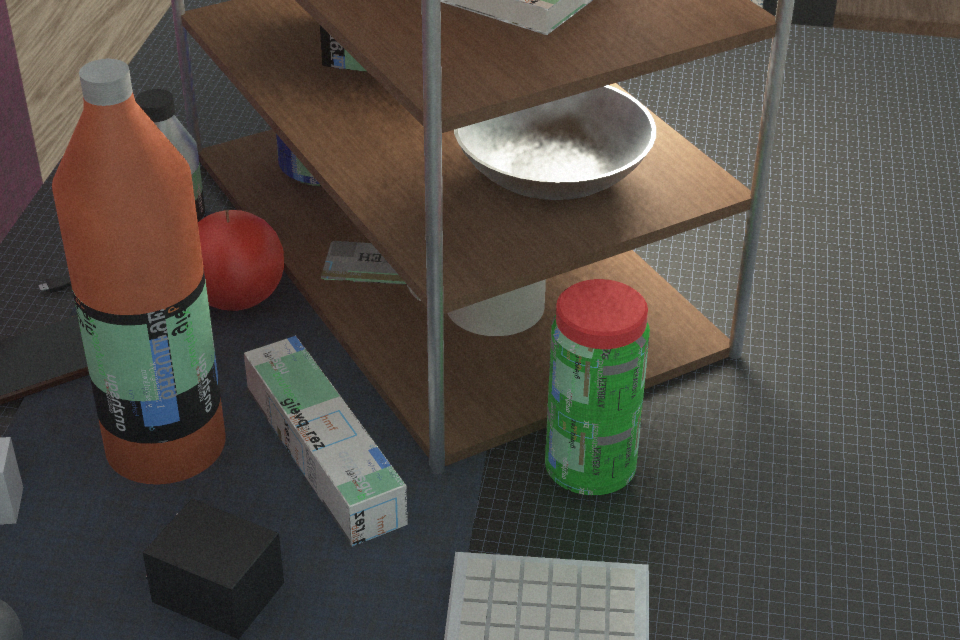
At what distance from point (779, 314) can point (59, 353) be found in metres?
0.58

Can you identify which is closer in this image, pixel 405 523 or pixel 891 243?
pixel 405 523

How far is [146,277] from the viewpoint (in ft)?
3.21

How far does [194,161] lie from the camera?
48.71 inches

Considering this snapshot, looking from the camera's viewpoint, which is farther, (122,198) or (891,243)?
(891,243)

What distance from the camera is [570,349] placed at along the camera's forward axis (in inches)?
39.65

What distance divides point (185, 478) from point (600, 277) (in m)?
0.39

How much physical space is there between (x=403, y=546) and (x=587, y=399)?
16.3 centimetres

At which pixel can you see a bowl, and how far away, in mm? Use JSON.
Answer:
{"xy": [562, 144], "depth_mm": 1160}

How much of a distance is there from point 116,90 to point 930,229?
0.75 m

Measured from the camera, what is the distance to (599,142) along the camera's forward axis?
1.15m

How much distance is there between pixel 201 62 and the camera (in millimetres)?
1573

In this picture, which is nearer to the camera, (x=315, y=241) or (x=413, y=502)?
(x=413, y=502)

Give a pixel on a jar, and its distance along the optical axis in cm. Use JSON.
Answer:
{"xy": [596, 386], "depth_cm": 101.5}

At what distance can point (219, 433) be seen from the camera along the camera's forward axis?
1107 mm

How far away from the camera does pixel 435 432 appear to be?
1075 millimetres

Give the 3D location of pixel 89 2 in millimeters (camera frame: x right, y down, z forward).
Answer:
(-947, -770, 3687)

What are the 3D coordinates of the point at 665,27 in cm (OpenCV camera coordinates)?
(12.4, -19.6, 101.9)

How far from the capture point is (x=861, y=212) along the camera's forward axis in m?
1.37
